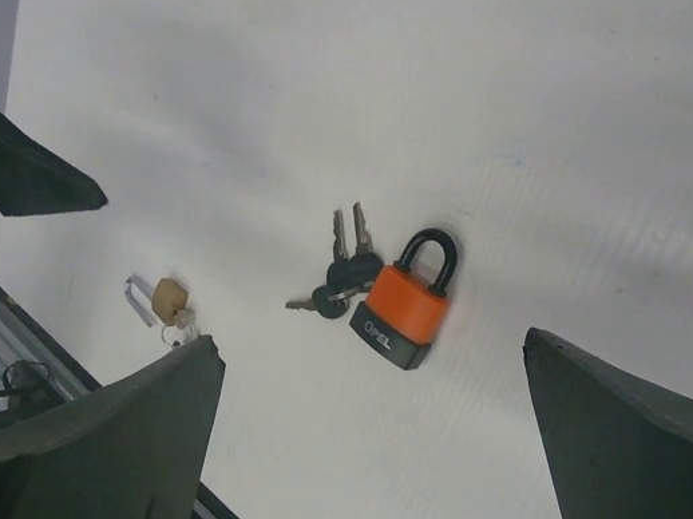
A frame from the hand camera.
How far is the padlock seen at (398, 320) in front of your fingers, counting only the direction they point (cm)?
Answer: 7.8 cm more.
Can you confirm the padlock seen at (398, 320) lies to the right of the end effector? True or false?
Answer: true
